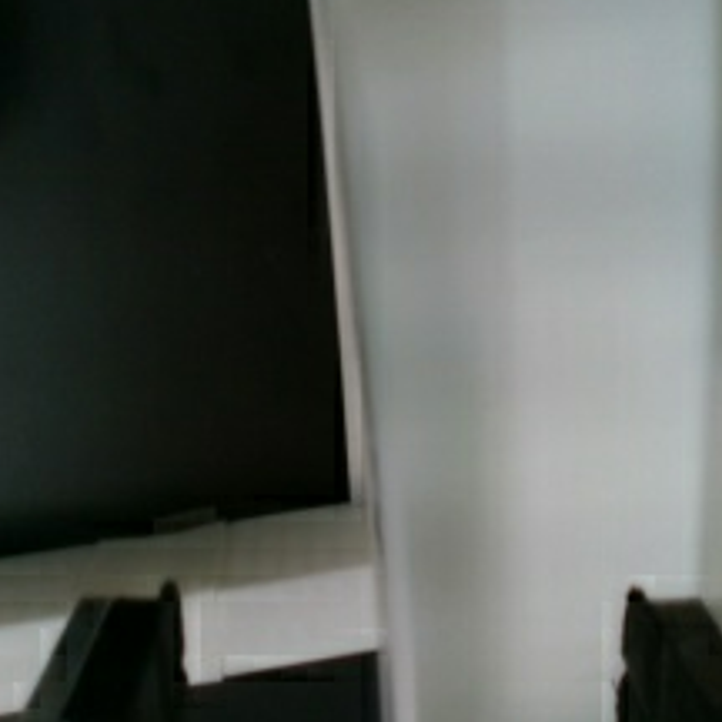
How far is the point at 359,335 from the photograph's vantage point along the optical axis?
213 millimetres

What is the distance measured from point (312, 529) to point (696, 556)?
18.1 cm

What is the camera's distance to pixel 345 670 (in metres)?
0.237

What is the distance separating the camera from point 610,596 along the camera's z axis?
246 millimetres

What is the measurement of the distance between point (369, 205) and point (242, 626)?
10.0cm

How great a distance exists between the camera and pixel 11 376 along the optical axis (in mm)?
201

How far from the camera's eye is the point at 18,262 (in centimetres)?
19.5

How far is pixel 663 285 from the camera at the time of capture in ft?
0.733

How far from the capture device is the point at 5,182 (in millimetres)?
190

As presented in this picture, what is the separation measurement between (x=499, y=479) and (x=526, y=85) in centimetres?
8.6

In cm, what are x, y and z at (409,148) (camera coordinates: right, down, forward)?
(1.9, -4.6, 20.2)

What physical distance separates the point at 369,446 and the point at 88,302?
0.110 m

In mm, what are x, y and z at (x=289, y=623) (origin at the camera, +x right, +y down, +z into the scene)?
(-26, 54, 196)

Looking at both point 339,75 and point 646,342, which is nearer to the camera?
point 339,75

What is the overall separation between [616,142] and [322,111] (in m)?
0.117

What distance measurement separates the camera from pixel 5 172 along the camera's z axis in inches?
7.44

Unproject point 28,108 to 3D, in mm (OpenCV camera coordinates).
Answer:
(-117, -50, 186)

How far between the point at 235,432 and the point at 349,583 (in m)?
0.058

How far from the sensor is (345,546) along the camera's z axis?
0.678 feet

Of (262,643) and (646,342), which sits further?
(646,342)
